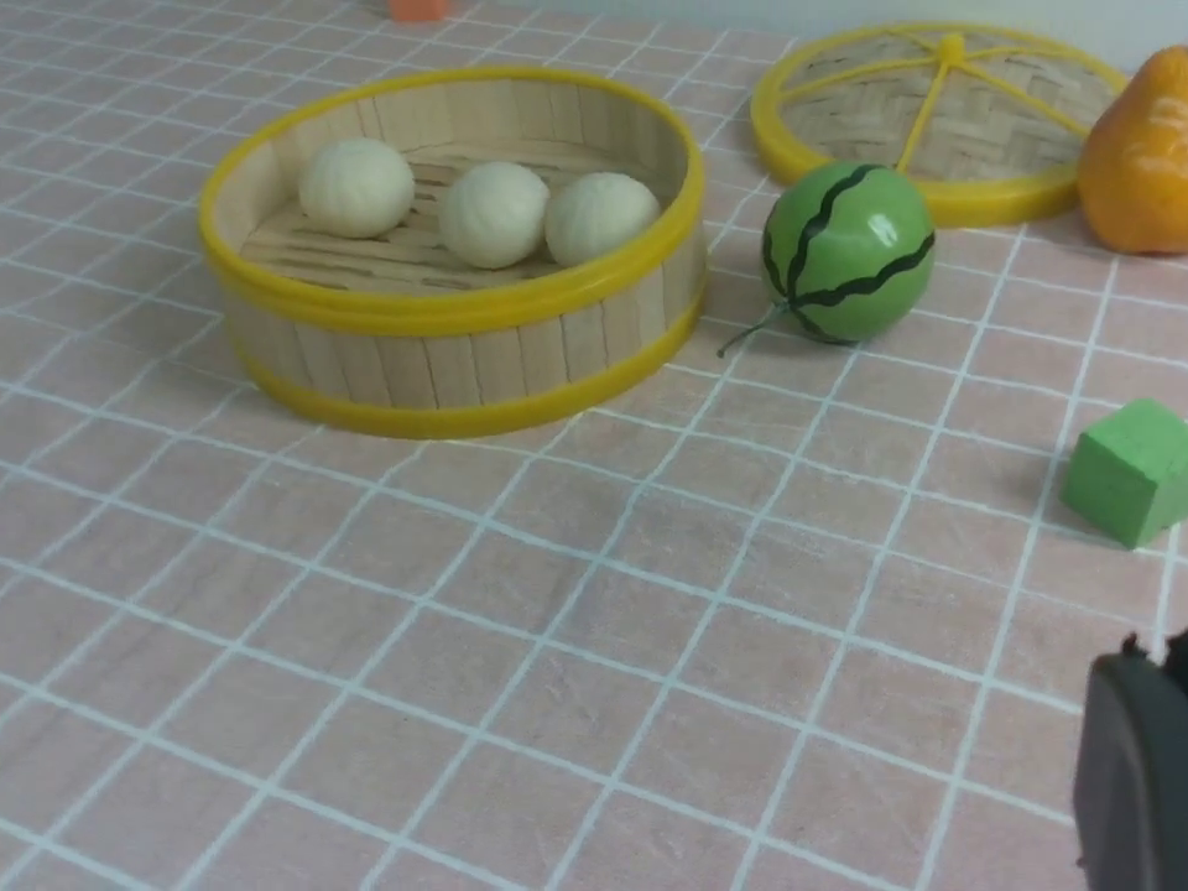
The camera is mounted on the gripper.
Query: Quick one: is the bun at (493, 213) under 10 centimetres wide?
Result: Yes.
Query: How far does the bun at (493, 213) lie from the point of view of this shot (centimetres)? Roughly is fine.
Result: It's 49 centimetres away.
